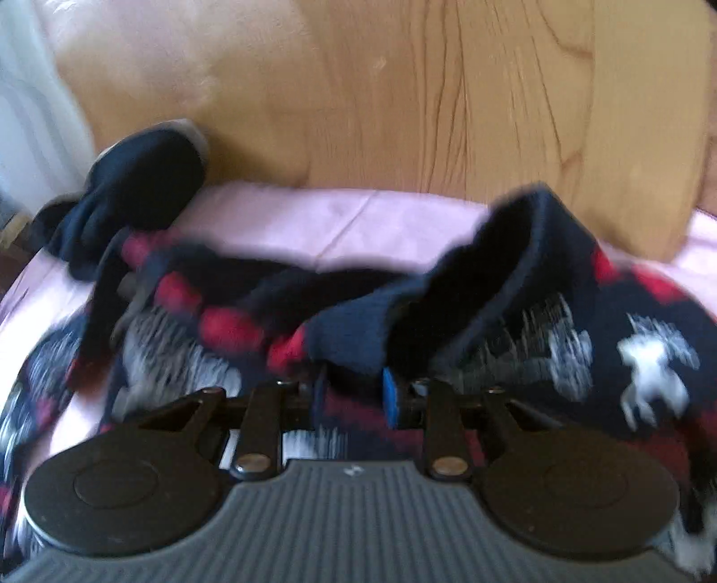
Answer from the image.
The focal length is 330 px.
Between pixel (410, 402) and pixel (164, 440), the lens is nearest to pixel (164, 440).
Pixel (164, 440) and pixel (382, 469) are 47 millimetres apart.
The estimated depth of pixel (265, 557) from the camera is 38 millimetres.
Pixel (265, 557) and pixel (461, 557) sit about 30 millimetres from each other.
